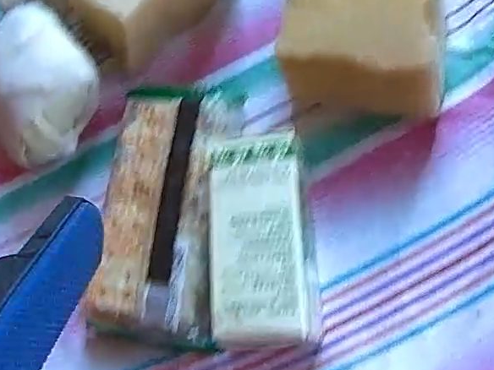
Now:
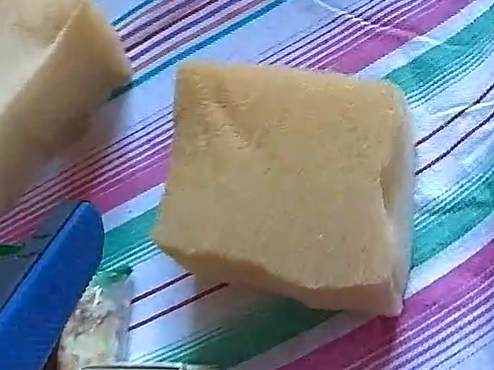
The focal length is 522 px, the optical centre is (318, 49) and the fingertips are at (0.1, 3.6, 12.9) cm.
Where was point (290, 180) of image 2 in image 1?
[367, 12]
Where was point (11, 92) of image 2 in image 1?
out of view
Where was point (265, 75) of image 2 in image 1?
out of view
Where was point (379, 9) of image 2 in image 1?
out of view
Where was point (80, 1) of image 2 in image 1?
out of view
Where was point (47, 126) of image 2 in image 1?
[184, 5]
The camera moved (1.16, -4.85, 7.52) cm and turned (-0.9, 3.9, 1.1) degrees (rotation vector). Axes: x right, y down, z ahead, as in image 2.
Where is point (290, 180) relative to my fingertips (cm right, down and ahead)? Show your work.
Match in image 1: (367, 12)
Lens distortion: small
Corrected for the turn = (367, 12) rotated by (0.9, -3.9, -1.1) degrees = (331, 3)
Parallax in y = 3 - 180 = -177 px
Pixels from centre = 3 - 49 = -46 px
Depth = (focal length * move down - pixels from centre * move ahead) / parallax = (522 * (-4.85) - (-46) * 7.52) / (-177) = (-2531.7 - (-345.92)) / (-177) = -2185.78 / (-177) = 12.3 cm
Right of the camera = (x - centre x) * depth / focal length = (290 - 318) * 12.3 / 522 = -0.7 cm
Down from the camera = (y - centre y) * depth / focal length = (180 - 49) * 12.3 / 522 = 3.1 cm
Offset = (right, down, depth) - fingertips = (-0.7, 3.1, 12.3) - (0.1, 3.6, 12.9) = (-0.8, -0.5, -0.6) cm
Would closing now pinch that exact spot? yes
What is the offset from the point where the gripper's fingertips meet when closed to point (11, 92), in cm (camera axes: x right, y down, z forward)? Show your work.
Match in image 1: out of view, so can't triangulate
Estimated depth ~ 13.9 cm
Right of the camera ~ -9.4 cm
Down from the camera ~ 1.3 cm
Offset = (right, down, depth) - fingertips = (-9.4, 1.3, 13.9) - (0.1, 3.6, 12.9) = (-9.5, -2.3, 1.0) cm
Would closing now pinch that exact spot? no
